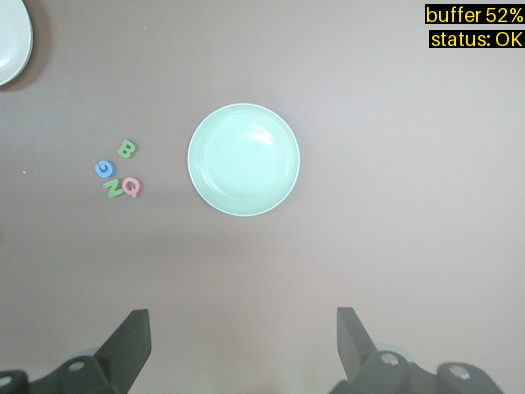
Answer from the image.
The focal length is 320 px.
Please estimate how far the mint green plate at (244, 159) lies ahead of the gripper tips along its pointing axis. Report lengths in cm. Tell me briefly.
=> Approximately 42.9 centimetres.
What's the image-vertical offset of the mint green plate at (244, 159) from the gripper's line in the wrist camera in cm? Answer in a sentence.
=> Shift 8.1 centimetres up to line up.
